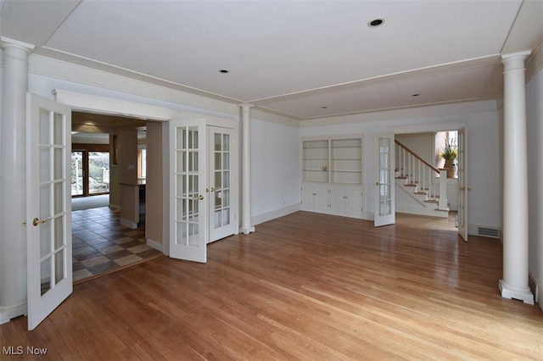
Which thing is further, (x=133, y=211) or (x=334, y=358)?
(x=133, y=211)

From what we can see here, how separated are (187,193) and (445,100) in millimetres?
5266

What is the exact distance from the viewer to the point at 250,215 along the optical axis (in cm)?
569

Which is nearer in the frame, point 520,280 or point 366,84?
point 520,280

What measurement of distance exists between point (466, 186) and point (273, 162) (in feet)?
13.5

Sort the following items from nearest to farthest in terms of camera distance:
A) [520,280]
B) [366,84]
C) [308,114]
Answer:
[520,280] < [366,84] < [308,114]

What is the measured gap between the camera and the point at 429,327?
2361 millimetres

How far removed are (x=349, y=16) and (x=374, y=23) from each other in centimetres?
28

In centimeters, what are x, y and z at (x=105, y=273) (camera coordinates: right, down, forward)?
(-225, 126, 350)

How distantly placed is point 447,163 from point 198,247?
26.2 feet

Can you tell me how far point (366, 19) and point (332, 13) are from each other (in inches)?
12.7

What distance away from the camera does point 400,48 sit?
280 centimetres

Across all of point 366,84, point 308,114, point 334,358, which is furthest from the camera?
point 308,114

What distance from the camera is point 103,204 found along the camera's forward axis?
930cm

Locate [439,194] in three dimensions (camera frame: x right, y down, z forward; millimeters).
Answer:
(4794, 401, 7375)

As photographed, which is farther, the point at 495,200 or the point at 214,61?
the point at 495,200

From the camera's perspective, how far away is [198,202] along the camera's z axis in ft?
13.4

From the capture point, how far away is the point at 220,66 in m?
3.30

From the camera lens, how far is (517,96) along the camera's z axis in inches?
109

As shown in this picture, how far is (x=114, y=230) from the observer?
5750mm

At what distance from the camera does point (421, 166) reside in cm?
764

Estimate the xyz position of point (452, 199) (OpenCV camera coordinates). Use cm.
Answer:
(549, 58, 781)

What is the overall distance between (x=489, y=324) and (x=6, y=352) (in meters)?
4.16
